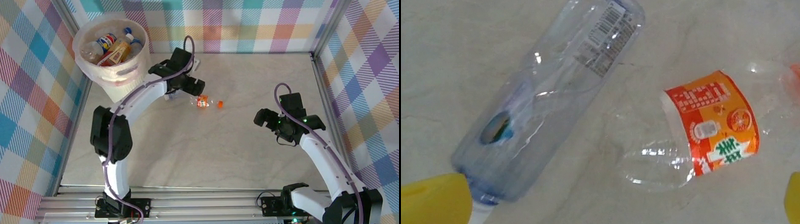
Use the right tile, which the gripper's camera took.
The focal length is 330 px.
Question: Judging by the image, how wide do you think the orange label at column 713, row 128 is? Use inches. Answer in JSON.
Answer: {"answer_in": 1.6}

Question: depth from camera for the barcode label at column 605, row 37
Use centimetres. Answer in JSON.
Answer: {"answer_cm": 20.9}

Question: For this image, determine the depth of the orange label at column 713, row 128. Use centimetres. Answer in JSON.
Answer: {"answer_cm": 19.0}

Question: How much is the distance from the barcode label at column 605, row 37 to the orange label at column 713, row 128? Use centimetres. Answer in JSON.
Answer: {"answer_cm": 8.5}

